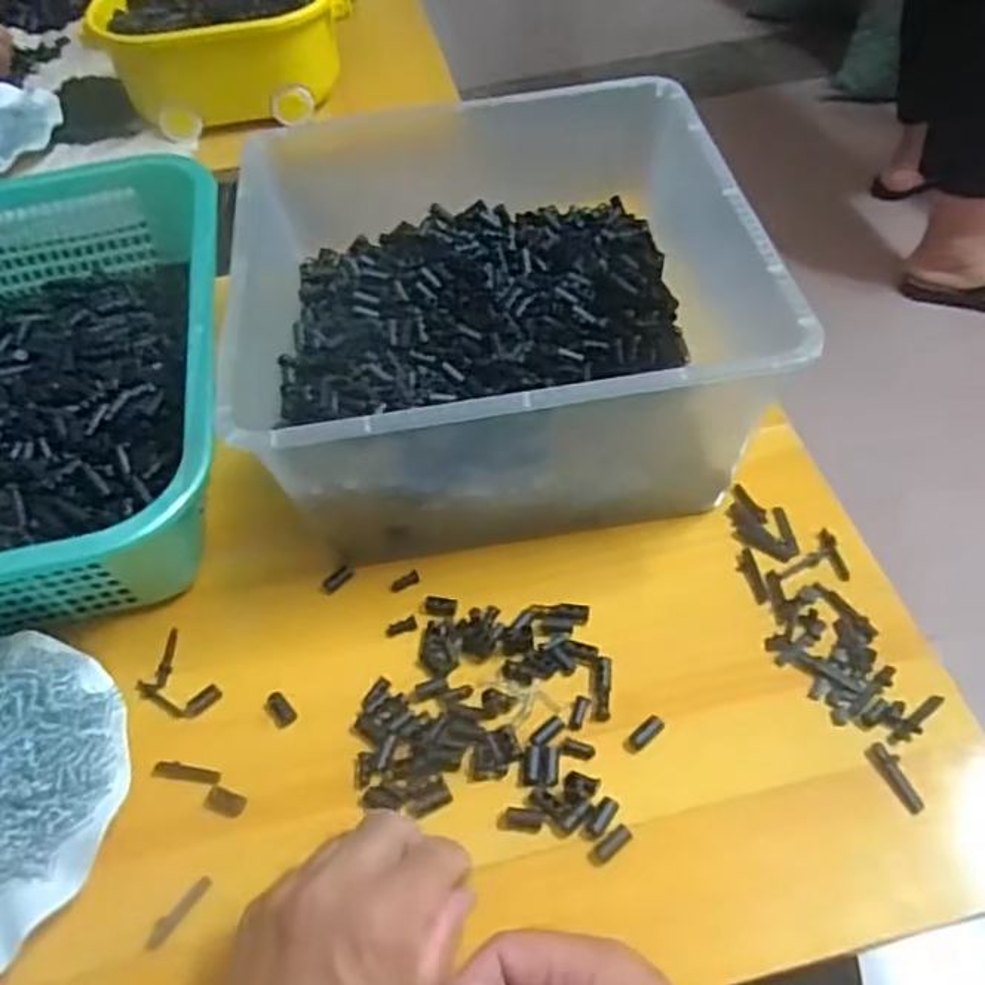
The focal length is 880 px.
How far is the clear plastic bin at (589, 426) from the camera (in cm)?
56.5
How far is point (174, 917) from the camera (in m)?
0.415
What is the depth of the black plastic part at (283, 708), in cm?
47.4
